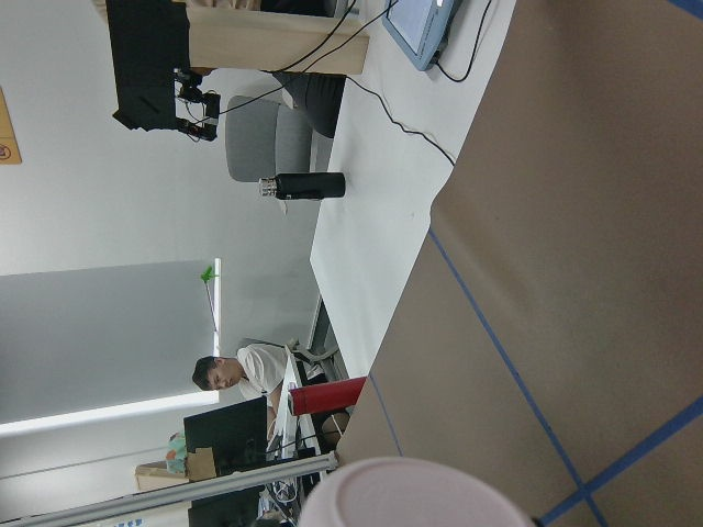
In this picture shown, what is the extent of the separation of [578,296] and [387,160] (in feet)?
2.261

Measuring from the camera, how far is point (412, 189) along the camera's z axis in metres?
1.026

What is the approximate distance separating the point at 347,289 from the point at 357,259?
0.411 feet

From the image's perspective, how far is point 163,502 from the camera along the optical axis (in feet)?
3.728

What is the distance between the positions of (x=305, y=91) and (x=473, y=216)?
37.00 inches

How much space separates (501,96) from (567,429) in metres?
0.375

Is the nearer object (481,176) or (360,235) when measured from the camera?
(481,176)

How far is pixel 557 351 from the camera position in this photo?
1.755ft

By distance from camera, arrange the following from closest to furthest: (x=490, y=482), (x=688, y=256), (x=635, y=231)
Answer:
(x=688, y=256), (x=635, y=231), (x=490, y=482)

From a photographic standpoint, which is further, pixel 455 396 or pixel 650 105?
pixel 455 396

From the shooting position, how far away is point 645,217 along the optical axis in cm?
42.6

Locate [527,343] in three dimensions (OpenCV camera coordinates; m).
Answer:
(0.199, 0.093, 0.579)

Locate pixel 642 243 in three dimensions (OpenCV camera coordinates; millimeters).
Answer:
(245, -16, 430)

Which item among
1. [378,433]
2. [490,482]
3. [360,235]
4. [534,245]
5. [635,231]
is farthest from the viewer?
[360,235]

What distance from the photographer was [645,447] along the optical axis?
44.4 centimetres

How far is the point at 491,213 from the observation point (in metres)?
0.621

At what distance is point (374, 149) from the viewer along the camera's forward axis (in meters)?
1.189

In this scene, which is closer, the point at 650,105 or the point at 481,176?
the point at 650,105

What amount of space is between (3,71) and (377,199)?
196.5 centimetres

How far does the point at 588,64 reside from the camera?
46.7cm

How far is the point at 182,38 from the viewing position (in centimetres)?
104.4

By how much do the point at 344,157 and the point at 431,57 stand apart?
0.527m

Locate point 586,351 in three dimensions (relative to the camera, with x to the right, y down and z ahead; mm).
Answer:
(229, 89, 499)
